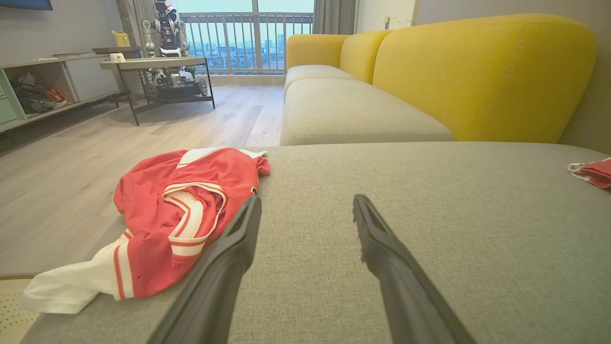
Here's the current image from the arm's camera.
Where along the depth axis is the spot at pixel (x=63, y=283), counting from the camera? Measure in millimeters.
about 204 mm

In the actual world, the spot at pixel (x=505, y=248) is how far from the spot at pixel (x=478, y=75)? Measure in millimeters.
about 672 mm

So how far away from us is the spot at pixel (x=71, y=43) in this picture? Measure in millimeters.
about 2128 mm

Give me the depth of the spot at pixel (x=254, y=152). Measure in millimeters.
about 520 mm

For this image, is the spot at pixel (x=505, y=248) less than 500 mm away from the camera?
yes

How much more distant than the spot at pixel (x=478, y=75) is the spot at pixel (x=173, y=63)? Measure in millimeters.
about 1130 mm

